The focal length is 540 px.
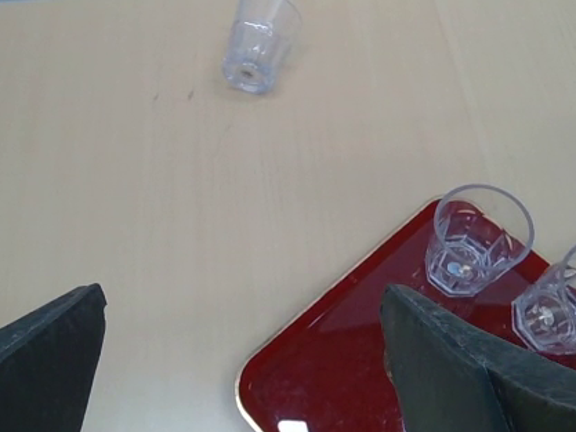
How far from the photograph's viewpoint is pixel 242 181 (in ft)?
1.50

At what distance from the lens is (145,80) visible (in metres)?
0.52

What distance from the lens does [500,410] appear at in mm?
80

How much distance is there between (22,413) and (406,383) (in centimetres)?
8.5

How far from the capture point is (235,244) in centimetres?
42.9

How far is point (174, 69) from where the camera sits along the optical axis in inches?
20.62

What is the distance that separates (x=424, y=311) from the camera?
0.12 metres

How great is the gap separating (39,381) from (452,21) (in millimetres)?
543

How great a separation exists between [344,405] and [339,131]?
0.771ft

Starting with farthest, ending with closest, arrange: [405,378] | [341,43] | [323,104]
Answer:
[341,43] → [323,104] → [405,378]

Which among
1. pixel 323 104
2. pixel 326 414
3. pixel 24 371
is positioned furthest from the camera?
pixel 323 104

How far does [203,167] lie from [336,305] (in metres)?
0.17

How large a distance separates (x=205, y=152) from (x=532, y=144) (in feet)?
0.93

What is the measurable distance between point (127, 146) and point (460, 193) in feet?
0.95

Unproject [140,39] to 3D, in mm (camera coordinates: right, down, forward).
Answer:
(-150, -178, 546)

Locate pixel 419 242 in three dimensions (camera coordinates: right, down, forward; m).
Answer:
(0.101, 0.021, 0.423)

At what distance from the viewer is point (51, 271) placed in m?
0.42

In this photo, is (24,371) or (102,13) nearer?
(24,371)

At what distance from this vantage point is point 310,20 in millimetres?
554

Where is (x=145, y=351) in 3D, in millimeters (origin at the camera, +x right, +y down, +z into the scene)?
(-104, 99, 387)

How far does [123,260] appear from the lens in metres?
0.42

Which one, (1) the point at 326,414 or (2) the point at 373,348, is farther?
(2) the point at 373,348

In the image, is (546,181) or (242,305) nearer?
(242,305)
